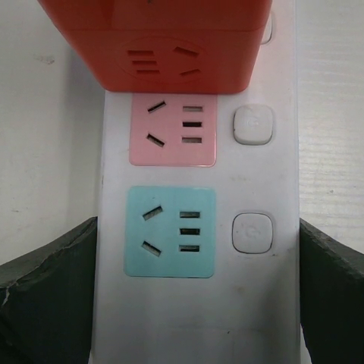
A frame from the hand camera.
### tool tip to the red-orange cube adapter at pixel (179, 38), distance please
I estimate 82 millimeters.

